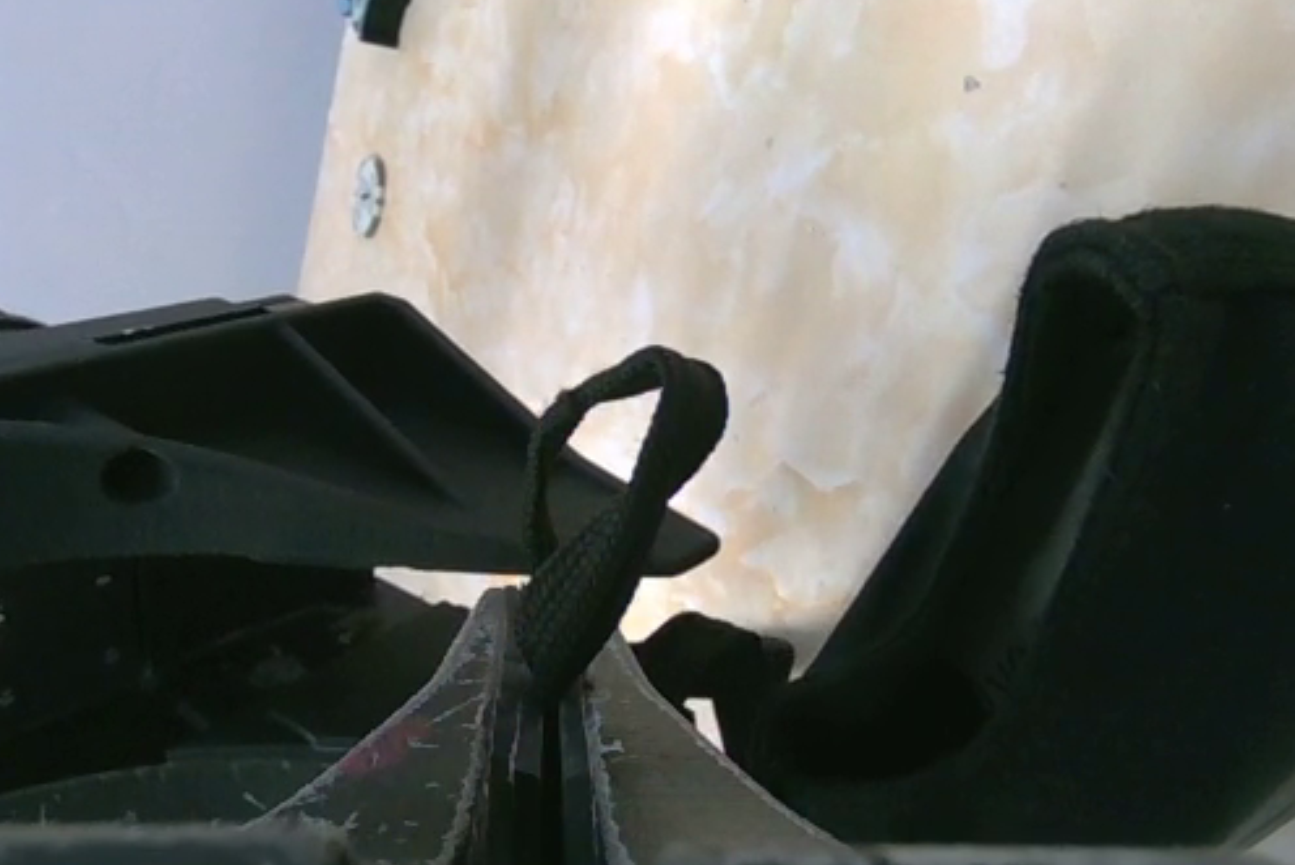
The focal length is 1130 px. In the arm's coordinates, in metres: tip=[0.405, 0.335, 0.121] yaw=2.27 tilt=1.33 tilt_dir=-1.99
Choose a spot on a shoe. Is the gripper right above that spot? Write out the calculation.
Shoe: pixel (1251, 534)
Spot straight below the gripper: (898, 619)
Offset right in the image ≈ 0.065 m
Offset up in the image ≈ 0.006 m
Image right, in the arm's axes = (cos(yaw), sin(yaw)) = (cos(2.27), sin(2.27)) = (-0.644, 0.765)
Image up, in the arm's axes = (-sin(yaw), cos(yaw)) = (-0.765, -0.644)
Move = offset right · image right + offset up · image up = 0.065 · (-0.644, 0.765) + 0.006 · (-0.765, -0.644) = (-0.046, 0.046) m
Target = tip + move = (0.405, 0.335) + (-0.046, 0.046) = (0.359, 0.381) m
Distance to move = √((-0.046)² + 0.046²) = 0.065 m
Lined up (within 0.02 m)? 0.065 ≥ 0.02, so no
